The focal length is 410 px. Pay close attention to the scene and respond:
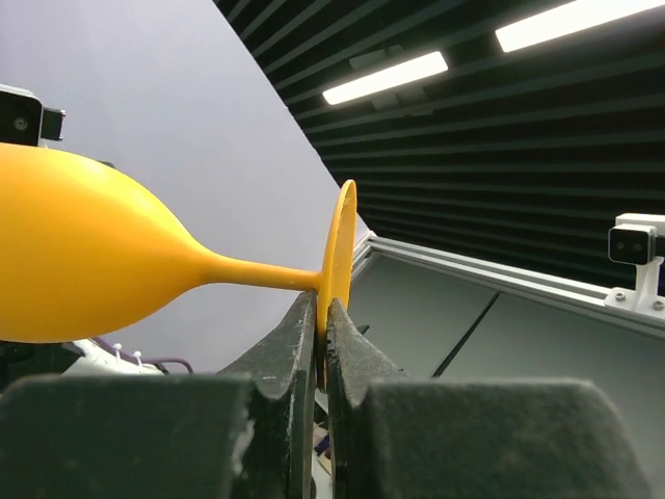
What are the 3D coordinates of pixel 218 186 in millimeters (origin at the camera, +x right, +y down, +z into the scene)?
(-207, -129, 795)

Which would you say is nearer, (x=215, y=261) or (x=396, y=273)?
(x=215, y=261)

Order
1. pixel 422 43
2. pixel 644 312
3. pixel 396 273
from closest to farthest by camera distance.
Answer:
1. pixel 644 312
2. pixel 422 43
3. pixel 396 273

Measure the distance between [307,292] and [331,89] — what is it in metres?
3.00

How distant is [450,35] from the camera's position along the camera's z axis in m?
1.87

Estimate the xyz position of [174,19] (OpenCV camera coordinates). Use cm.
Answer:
(-26.3, -40.6, 70.1)

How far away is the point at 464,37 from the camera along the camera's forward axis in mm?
1813

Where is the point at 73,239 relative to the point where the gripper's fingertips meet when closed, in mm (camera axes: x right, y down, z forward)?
(-80, -23, -18)

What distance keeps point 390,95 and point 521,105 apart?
0.89 meters

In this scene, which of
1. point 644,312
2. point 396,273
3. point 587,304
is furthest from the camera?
point 396,273

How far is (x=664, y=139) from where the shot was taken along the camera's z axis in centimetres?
152.5

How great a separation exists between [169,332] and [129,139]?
372 mm

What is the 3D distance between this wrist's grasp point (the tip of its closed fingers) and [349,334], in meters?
0.05

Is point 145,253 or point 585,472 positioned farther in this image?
point 145,253

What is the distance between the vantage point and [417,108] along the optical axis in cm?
243.4

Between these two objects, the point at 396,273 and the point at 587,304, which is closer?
the point at 587,304

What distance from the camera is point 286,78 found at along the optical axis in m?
3.31

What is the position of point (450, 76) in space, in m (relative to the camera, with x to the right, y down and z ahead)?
(0.642, -0.901, 2.072)

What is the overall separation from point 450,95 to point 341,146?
1.46 metres

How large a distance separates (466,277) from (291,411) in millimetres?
715

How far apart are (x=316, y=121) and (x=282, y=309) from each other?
114.72 inches

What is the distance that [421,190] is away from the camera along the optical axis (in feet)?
10.21

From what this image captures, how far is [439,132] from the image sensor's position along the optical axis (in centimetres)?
252.7

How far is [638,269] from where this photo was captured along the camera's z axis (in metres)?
0.46

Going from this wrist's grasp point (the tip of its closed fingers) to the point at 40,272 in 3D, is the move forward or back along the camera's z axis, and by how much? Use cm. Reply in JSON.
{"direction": "back", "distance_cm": 2.1}

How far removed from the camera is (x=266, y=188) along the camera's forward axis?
33.23 inches

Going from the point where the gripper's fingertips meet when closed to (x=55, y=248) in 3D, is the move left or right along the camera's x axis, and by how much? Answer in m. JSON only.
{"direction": "left", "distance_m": 0.085}
